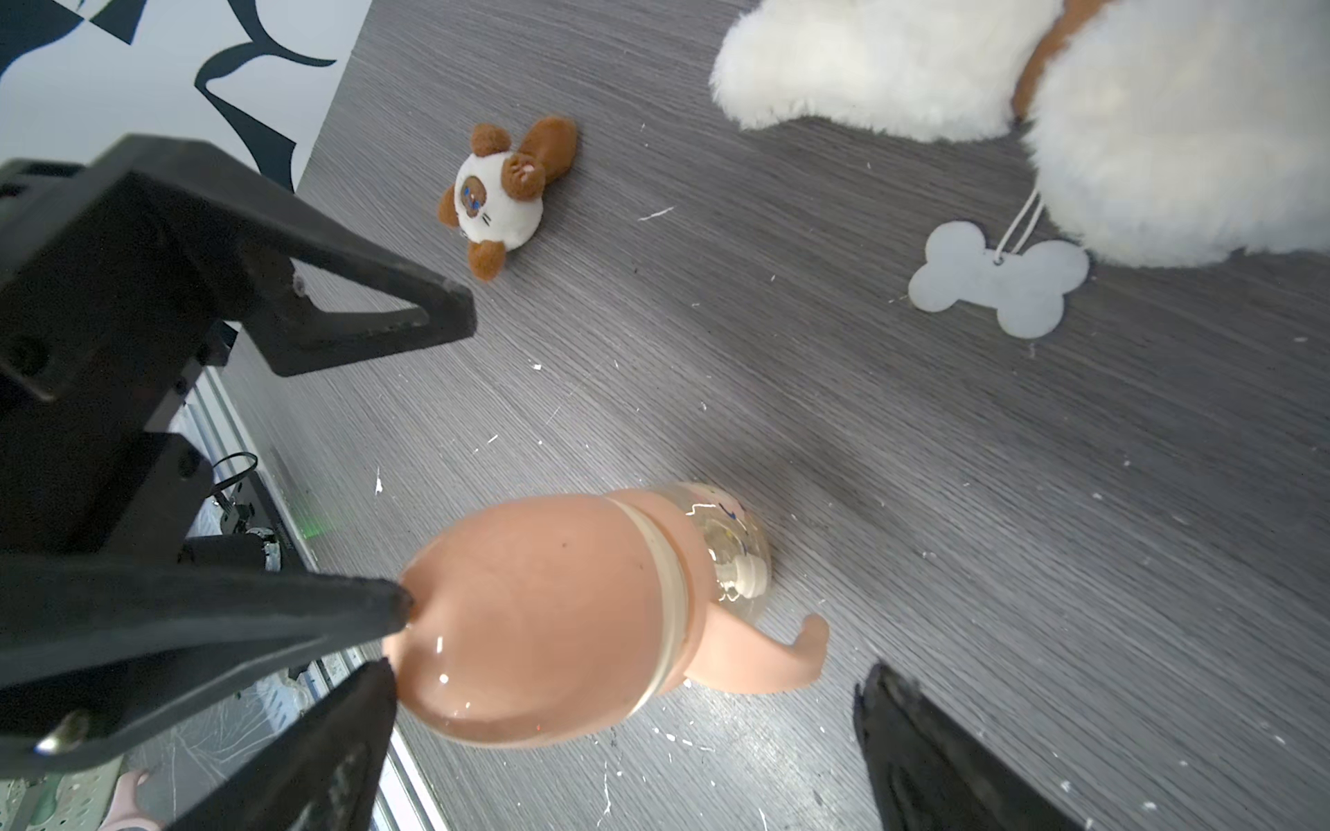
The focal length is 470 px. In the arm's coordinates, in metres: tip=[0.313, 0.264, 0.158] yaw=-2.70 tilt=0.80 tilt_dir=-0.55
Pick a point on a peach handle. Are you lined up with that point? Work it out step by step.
Peach handle: at (741, 662)
Going straight down, the gripper lands at: (730, 628)
Error right in the picture ≈ 0.002 m
Error up in the picture ≈ -0.010 m
Picture right, in the arm's axes = (cos(yaw), sin(yaw)) = (cos(-2.70), sin(-2.70)) = (-0.904, -0.427)
Picture up, in the arm's axes = (-sin(yaw), cos(yaw)) = (0.427, -0.904)
Move = error right · picture right + error up · picture up = 0.002 · (-0.904, -0.427) + (-0.010) · (0.427, -0.904) = (-0.006, 0.008) m
Goal = tip + move = (0.313, 0.264) + (-0.006, 0.008) = (0.307, 0.272) m
Distance to move = √((-0.006)² + 0.008²) = 0.010 m
Lined up (within 0.02 m)? 0.010 < 0.02, so yes
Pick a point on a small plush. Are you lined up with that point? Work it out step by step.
Small plush: at (492, 203)
Going straight down, the gripper lands at: (730, 628)
Error right in the picture ≈ -0.165 m
Error up in the picture ≈ 0.210 m
Picture right, in the arm's axes = (cos(yaw), sin(yaw)) = (cos(-2.70), sin(-2.70)) = (-0.904, -0.427)
Picture up, in the arm's axes = (-sin(yaw), cos(yaw)) = (0.427, -0.904)
Move = error right · picture right + error up · picture up = -0.165 · (-0.904, -0.427) + 0.210 · (0.427, -0.904) = (0.239, -0.119) m
Goal = tip + move = (0.313, 0.264) + (0.239, -0.119) = (0.552, 0.145) m
Distance to move = √(0.239² + (-0.119)²) = 0.267 m
Lined up (within 0.02 m)? 0.267 ≥ 0.02, so no
